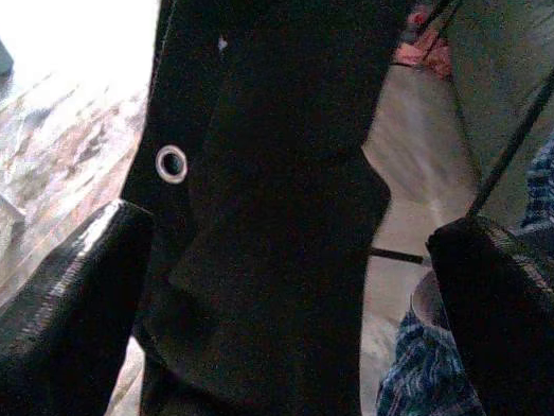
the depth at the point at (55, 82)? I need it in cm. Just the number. 100.7
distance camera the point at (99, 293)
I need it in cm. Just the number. 6.8
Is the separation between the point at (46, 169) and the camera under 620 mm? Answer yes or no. no
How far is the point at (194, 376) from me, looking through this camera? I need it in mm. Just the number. 109
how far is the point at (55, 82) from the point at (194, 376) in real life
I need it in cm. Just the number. 108.8
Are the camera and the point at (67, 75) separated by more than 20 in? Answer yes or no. yes
